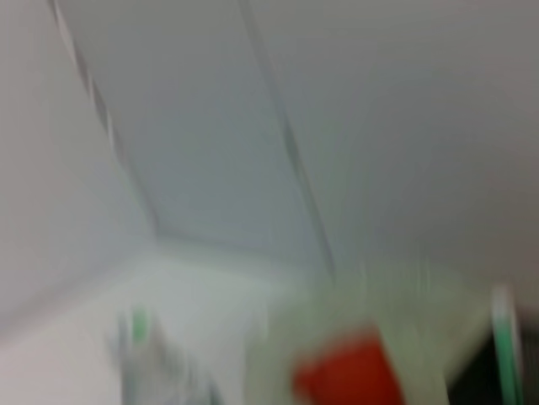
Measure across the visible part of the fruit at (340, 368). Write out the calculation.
True size: about 8.2 cm
Opposite edges: (298, 368), (391, 368)
Apparent size = 391 - 298 = 93 px
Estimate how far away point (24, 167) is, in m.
0.76
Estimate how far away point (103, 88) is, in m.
0.78
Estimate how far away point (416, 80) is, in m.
0.40
